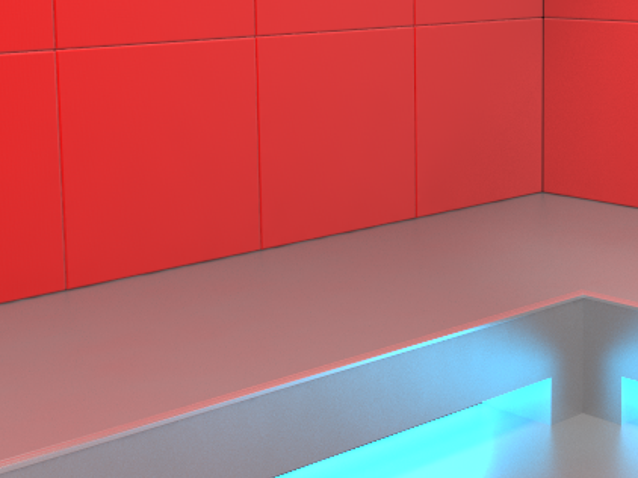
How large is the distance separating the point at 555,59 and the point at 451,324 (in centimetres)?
138

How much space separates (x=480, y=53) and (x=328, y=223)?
66 centimetres

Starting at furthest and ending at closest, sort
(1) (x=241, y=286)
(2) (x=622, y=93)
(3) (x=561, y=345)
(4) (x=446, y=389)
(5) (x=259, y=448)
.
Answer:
(2) (x=622, y=93) → (1) (x=241, y=286) → (3) (x=561, y=345) → (4) (x=446, y=389) → (5) (x=259, y=448)

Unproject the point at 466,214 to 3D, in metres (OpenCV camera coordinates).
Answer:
(0.39, -0.06, 3.53)

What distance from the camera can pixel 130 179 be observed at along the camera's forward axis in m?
2.93

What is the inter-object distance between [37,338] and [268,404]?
0.55 meters

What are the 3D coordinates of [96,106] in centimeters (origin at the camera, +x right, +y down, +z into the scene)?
(-46, -28, 285)

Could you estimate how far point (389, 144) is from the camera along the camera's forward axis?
3.39m

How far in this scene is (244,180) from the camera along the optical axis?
312 cm

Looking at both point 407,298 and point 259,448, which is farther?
point 407,298

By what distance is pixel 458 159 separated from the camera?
356 centimetres

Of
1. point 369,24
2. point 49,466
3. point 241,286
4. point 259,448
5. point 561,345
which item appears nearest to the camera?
point 49,466

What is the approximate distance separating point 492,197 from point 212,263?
3.10 ft

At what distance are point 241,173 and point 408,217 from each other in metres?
0.56

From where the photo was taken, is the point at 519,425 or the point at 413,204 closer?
the point at 519,425

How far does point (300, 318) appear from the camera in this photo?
2.61m

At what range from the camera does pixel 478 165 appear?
11.9 feet

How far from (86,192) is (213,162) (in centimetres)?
32

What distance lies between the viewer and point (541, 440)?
8.61 ft

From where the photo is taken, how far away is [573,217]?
11.3 ft

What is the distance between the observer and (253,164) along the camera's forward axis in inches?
123

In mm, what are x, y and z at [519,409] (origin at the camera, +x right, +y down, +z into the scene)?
(411, 348, 2760)
